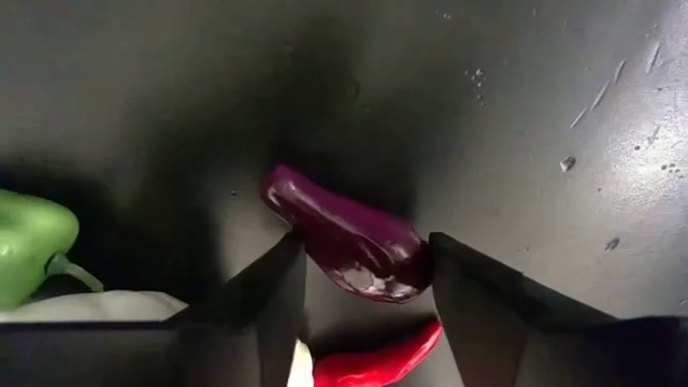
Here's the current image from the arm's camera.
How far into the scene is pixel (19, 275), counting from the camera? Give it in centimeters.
9.3 centimeters.
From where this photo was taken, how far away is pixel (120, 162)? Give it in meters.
0.105 meters.
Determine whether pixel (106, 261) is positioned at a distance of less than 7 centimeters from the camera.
No.
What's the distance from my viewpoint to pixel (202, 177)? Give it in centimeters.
11.0 centimeters.
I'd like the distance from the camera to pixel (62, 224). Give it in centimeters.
9.9 centimeters.
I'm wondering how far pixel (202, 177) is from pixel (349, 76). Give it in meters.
0.055 meters.
